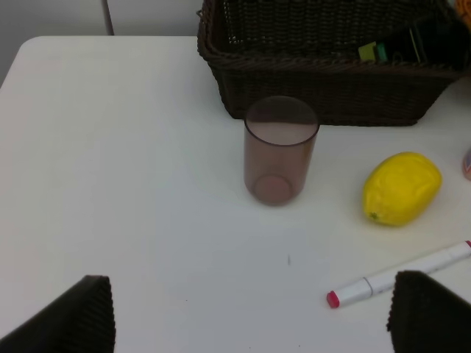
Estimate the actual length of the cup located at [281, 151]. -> 10.9 cm.
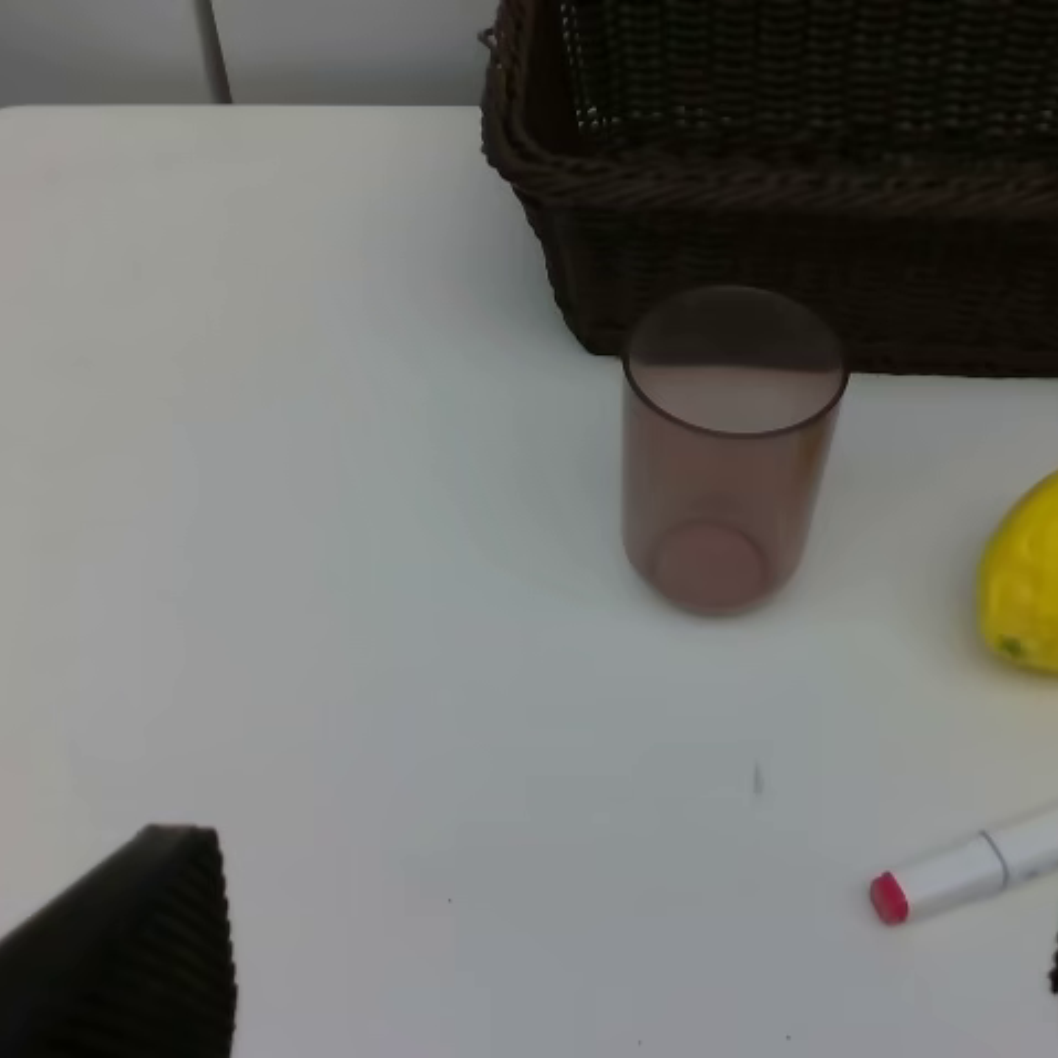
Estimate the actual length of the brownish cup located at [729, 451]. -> 10.9 cm.
